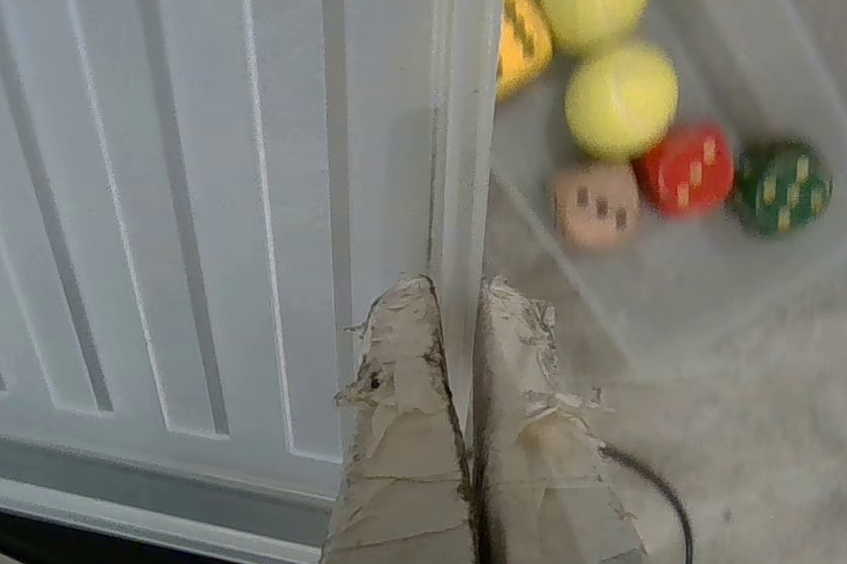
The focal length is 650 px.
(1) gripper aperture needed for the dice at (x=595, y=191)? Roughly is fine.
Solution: 5 centimeters.
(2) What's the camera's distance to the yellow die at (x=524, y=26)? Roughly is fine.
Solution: 36 centimeters.
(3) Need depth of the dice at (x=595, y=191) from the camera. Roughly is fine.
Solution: 39 centimeters.
